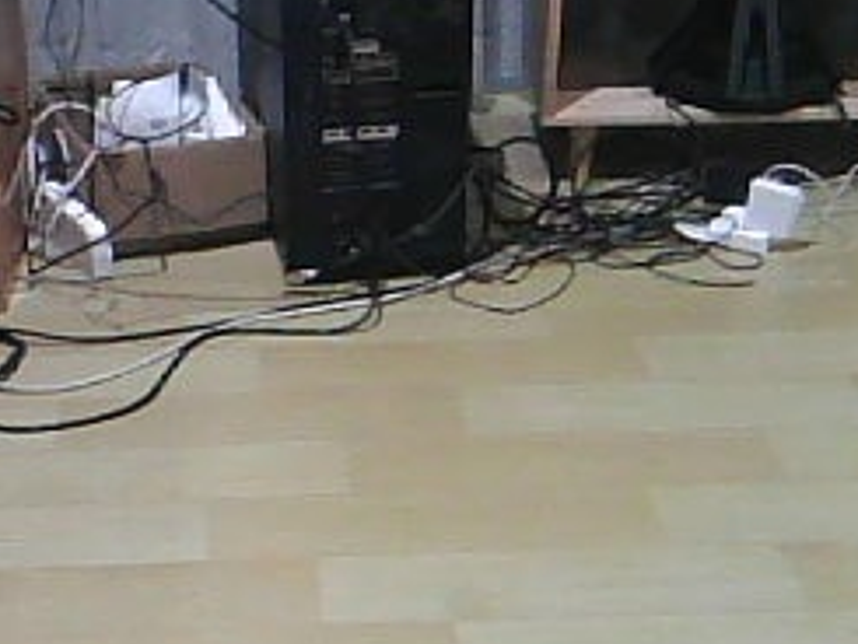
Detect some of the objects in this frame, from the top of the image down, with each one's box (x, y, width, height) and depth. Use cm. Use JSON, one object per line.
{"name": "cardboard box", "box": [60, 70, 210, 189], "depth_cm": 246.8}
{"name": "small white object", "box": [742, 175, 63, 67], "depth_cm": 245.3}
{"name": "white power adapter", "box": [35, 182, 81, 98], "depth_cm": 245.6}

